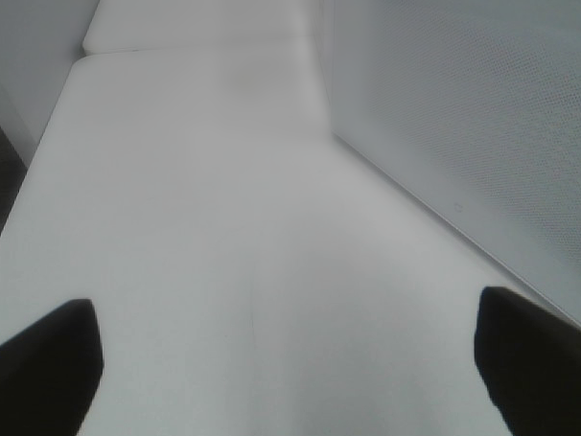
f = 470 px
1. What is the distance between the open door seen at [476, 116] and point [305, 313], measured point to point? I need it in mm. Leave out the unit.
206
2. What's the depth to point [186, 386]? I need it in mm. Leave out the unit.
365
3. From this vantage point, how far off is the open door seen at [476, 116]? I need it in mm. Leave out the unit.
355
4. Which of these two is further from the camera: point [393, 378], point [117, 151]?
point [117, 151]
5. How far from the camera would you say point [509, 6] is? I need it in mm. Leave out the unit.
291
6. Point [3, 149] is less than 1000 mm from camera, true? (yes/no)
No.
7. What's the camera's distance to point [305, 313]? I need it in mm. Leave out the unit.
399
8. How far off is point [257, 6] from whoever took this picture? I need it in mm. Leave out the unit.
780
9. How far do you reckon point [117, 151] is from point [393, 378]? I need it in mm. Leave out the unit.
396
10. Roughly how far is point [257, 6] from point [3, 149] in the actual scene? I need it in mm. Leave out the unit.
1594
